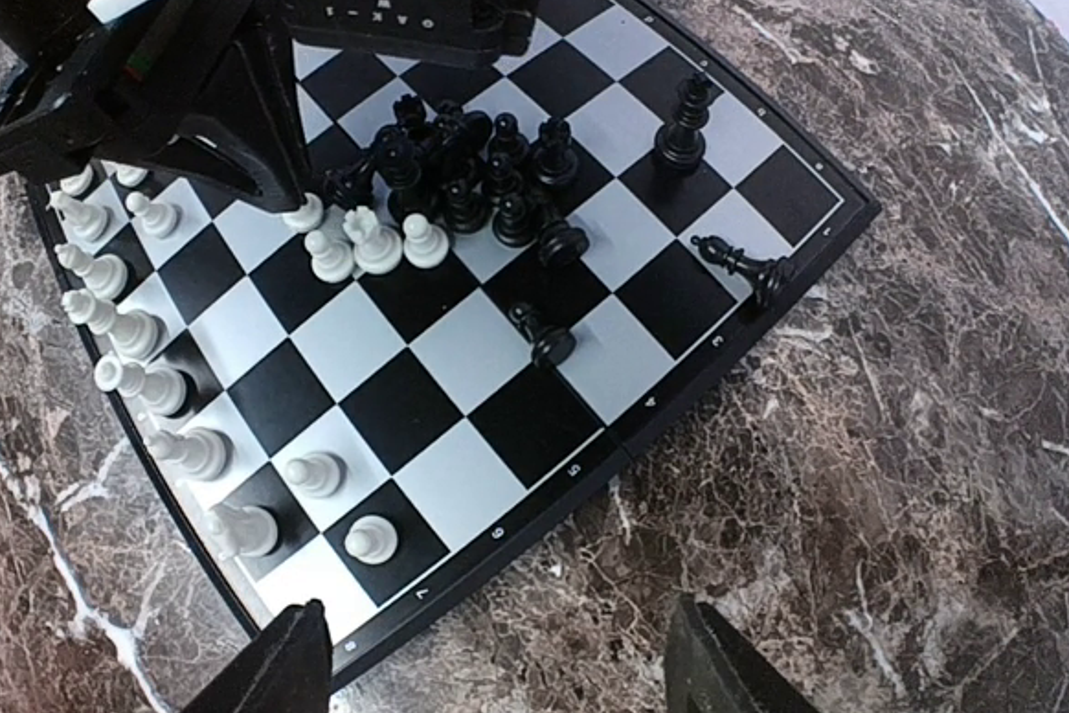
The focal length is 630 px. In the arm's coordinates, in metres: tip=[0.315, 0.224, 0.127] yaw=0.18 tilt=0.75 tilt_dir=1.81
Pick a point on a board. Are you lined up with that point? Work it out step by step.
Board: pixel (399, 372)
Where the gripper would land if lowered straight down: (520, 573)
Error right in the image ≈ -0.039 m
Error up in the image ≈ 0.068 m
Image right, in the arm's axes = (cos(yaw), sin(yaw)) = (cos(0.18), sin(0.18)) = (0.984, 0.179)
Image up, in the arm's axes = (-sin(yaw), cos(yaw)) = (-0.179, 0.984)
Move = error right * image right + error up * image up = -0.039 * (0.984, 0.179) + 0.068 * (-0.179, 0.984) = (-0.051, 0.060) m
Goal = tip + move = (0.315, 0.224) + (-0.051, 0.060) = (0.264, 0.284) m
Distance to move = sqrt((-0.051)^2 + 0.060^2) = 0.079 m
Lined up (within 0.02 m)? 0.079 >= 0.02, so no
